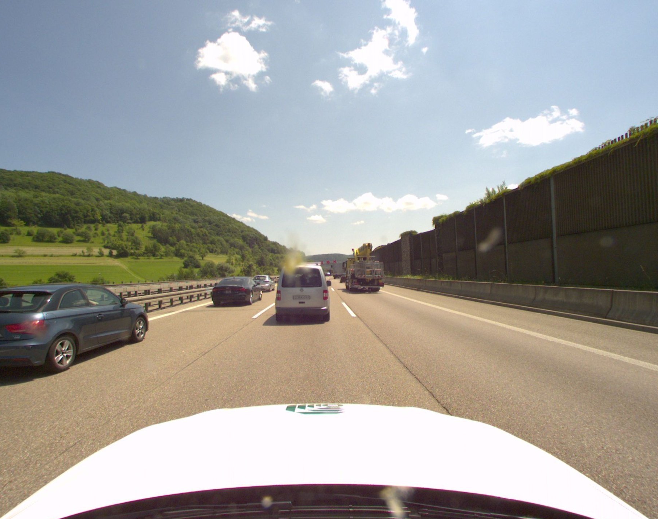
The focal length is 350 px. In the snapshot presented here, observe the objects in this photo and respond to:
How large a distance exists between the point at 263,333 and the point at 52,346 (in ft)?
15.1

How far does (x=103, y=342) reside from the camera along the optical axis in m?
6.60

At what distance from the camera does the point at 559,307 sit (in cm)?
1238

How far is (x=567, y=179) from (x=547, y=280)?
4425 millimetres

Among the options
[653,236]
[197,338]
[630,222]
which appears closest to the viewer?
[197,338]

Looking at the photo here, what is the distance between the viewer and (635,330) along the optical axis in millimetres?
8954

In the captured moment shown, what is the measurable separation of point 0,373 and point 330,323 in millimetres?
7536

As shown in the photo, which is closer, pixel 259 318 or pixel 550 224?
pixel 259 318

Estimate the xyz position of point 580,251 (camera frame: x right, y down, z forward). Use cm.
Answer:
(987, -27, 1451)

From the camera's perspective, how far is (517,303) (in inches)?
588

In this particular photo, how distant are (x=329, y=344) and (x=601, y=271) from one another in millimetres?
11723

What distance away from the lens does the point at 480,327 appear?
9.71m

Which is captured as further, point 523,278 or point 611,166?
point 523,278

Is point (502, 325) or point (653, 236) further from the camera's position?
point (653, 236)

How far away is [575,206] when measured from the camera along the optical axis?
1468cm

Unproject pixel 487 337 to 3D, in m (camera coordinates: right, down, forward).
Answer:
(3.55, 1.76, 8.14)

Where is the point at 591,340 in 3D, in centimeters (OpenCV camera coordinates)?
(550, 171, 770)

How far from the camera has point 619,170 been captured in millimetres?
12615

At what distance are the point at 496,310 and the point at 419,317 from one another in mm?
3959

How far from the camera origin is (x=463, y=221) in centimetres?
2568

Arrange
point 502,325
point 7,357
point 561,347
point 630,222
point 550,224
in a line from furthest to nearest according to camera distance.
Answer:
point 550,224, point 630,222, point 502,325, point 561,347, point 7,357

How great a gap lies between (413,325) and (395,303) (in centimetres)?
739

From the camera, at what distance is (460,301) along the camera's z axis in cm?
1808
